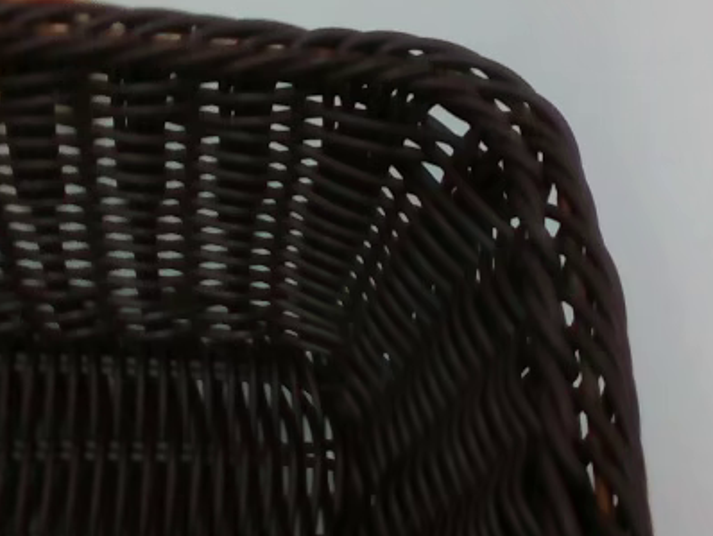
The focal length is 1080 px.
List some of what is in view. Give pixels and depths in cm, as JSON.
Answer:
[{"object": "basket", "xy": [154, 346], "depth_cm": 35.5}]

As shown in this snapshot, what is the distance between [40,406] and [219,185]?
0.314 ft

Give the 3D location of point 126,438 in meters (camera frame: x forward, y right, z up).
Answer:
(0.338, -0.072, -0.053)

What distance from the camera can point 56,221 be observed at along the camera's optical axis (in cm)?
31.1

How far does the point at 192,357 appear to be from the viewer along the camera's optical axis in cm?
35.7

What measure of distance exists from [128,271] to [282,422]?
0.233 ft

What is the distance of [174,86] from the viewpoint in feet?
0.901

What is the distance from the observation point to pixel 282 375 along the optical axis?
1.182 ft

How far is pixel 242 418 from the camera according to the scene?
351mm

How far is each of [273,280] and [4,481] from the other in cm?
10.1

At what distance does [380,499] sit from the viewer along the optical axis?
12.73 inches

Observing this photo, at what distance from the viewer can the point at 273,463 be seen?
13.57 inches

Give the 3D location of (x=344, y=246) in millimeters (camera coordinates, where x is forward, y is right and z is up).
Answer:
(326, -3, 6)

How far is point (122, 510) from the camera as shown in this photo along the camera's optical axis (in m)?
0.326

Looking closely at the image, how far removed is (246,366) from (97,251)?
0.219 feet
